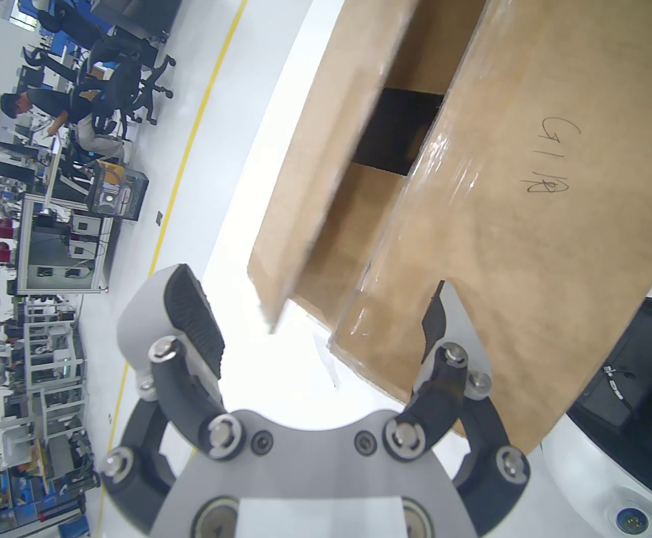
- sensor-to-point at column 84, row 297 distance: 3707 millimetres
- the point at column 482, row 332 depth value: 123 millimetres
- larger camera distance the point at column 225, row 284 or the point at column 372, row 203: The point at column 225, row 284
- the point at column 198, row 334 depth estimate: 96 millimetres
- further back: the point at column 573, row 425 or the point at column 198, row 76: The point at column 198, row 76
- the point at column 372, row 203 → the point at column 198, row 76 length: 2502 millimetres
